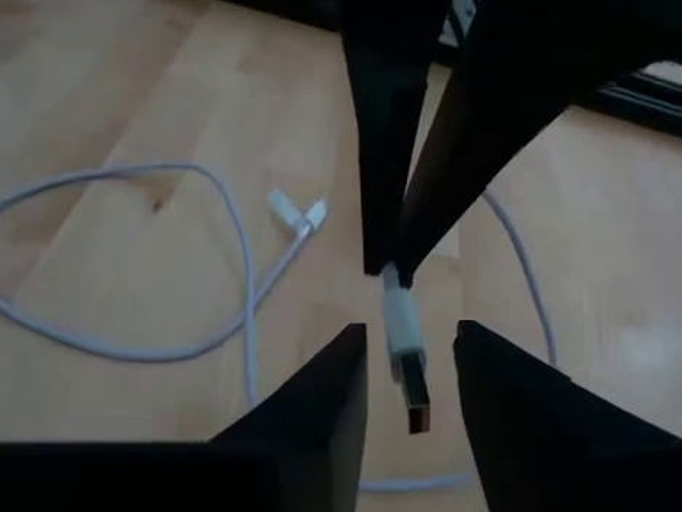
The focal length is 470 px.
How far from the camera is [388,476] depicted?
7.87 inches

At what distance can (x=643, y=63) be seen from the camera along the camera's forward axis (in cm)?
7.9

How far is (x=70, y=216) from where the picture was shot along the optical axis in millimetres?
248

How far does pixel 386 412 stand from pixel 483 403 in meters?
0.143

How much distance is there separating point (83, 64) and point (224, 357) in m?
0.237

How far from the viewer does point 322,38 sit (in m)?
0.412

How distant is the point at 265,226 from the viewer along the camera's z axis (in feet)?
0.887

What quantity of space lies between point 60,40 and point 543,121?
361 millimetres

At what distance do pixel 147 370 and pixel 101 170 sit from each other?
126 millimetres

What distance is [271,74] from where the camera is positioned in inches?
14.25

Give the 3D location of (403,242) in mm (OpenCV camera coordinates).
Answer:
(15, -3, 113)

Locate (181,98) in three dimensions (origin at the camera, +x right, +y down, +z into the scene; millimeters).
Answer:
(-108, -107, 322)

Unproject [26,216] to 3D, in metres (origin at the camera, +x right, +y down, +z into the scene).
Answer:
(-0.158, -0.020, 0.242)

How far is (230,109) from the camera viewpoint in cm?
32.7

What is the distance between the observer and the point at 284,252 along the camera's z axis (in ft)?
0.859

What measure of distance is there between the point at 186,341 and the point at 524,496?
181 millimetres

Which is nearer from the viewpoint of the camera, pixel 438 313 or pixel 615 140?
pixel 438 313

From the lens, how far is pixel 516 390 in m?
0.068

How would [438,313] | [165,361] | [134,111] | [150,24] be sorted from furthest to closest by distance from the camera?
[150,24] > [134,111] > [438,313] > [165,361]

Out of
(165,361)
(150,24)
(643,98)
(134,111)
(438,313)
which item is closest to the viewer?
(165,361)

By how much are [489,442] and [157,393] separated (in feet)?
0.535

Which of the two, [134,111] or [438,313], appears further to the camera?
[134,111]

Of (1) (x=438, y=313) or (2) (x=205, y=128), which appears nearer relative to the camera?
(1) (x=438, y=313)
